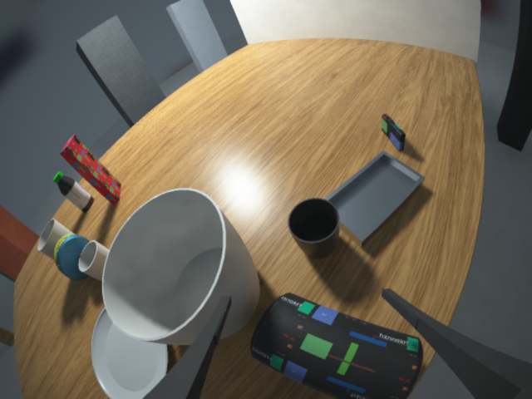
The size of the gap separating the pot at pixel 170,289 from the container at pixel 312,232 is 4 centimeters.
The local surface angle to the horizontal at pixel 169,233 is 84°.
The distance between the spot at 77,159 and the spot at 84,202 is 19 centimeters.
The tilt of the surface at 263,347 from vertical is 60°.
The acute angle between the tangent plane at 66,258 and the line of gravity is 0°.
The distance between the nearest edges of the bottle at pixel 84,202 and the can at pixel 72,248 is 18 centimeters.
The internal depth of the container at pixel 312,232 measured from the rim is 4 centimeters.
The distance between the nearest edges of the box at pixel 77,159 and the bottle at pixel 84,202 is 10 centimeters.
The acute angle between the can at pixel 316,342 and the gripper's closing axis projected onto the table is 29°.
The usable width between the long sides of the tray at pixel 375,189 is 6 centimeters.
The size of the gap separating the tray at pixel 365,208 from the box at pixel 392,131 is 3 centimeters.
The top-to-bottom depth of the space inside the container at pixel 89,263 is 4 centimeters.
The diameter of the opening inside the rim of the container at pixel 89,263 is 6 centimeters.
